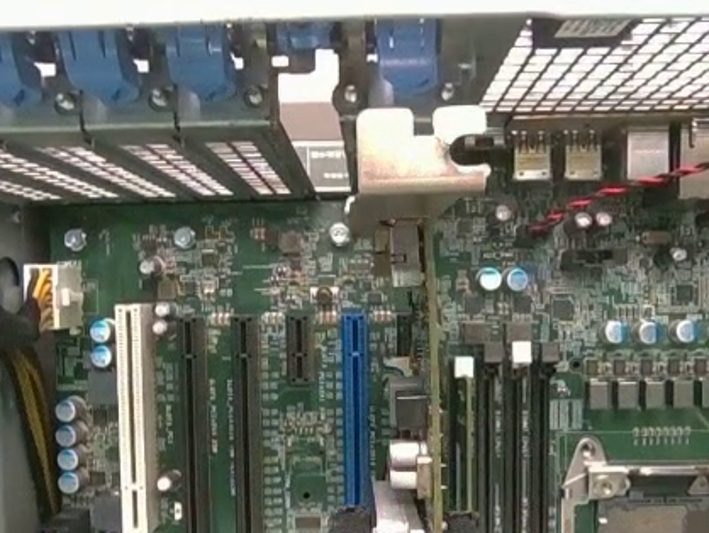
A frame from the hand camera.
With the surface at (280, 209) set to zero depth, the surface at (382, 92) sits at -0.109 m.
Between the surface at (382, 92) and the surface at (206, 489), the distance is 0.171 m.
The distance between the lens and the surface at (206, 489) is 0.248 m.
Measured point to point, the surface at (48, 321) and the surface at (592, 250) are 0.191 m apart.
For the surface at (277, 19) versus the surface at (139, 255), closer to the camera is the surface at (277, 19).
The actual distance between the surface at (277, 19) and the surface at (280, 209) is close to 0.150 m.
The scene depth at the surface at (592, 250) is 0.238 m.
